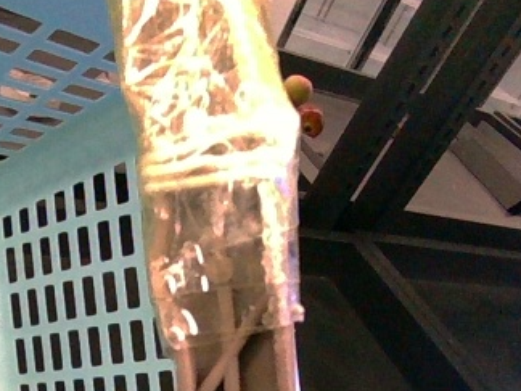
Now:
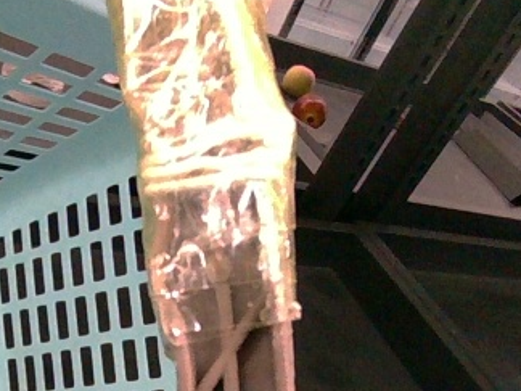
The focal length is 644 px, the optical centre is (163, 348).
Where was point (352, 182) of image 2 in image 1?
[350, 191]
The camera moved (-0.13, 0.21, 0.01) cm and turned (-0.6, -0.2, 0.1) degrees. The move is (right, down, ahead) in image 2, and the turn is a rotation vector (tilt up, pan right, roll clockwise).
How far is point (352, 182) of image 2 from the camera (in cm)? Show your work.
In image 1: (350, 191)
Lens distortion: small
With the camera's turn undone = (350, 191) rotated by (0.6, 0.2, -0.1) degrees = (353, 183)
Parallax in x = 353 − 352 = 1 px, too small to triangulate
Depth by eye ≈ 106.2 cm
